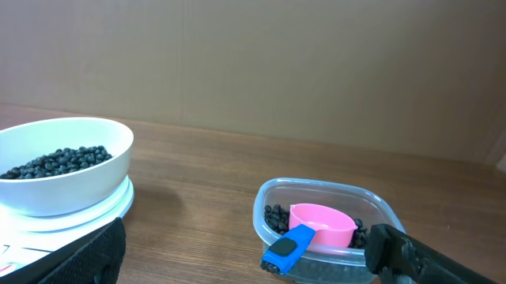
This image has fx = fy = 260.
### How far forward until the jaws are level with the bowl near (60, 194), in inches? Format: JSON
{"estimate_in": 5.6}

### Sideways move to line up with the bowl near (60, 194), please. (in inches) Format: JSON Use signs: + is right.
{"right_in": -7.7}

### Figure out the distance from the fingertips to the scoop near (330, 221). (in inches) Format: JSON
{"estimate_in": 9.7}

